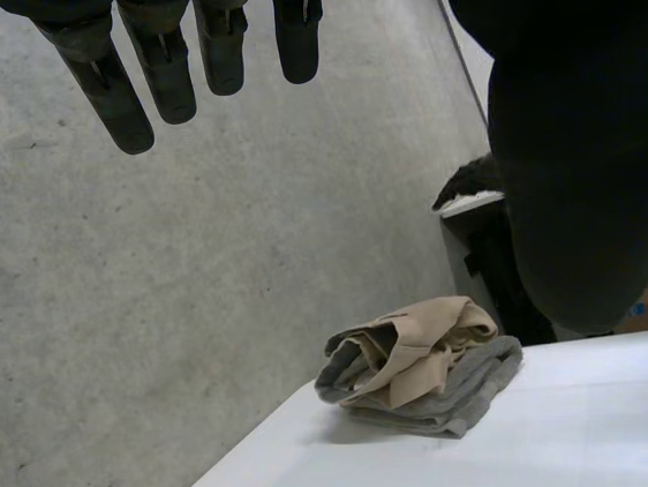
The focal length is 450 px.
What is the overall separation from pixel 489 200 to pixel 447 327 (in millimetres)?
1165

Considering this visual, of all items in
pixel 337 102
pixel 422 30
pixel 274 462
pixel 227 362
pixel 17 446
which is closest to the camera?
pixel 17 446

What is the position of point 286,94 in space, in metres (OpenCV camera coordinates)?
(-0.097, -0.386, 1.179)

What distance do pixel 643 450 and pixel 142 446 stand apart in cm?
61.4

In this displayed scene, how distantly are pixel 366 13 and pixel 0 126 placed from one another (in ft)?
4.721

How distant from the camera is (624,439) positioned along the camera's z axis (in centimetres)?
42.5

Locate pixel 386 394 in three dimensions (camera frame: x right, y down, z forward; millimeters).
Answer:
(81, 195, 583)

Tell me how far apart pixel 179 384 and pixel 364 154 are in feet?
3.053

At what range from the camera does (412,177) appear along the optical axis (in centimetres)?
163.3

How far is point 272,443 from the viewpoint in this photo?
713 mm

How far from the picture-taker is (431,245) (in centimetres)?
161.1

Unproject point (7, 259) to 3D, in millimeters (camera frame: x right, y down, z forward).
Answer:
(-417, 21, 581)

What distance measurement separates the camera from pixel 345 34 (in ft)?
5.028

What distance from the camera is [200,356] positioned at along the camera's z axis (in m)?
0.765

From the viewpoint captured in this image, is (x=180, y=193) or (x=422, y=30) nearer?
(x=180, y=193)

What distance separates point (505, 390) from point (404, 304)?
0.761 metres

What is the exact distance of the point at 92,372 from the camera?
623 mm

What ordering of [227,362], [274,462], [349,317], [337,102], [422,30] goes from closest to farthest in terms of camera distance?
[274,462] → [227,362] → [349,317] → [337,102] → [422,30]

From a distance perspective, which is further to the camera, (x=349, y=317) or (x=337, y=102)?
(x=337, y=102)

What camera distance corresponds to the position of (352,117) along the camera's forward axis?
1410 mm

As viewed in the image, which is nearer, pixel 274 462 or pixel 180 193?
pixel 274 462

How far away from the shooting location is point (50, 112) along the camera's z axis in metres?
0.681

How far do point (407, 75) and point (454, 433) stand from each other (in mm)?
1631
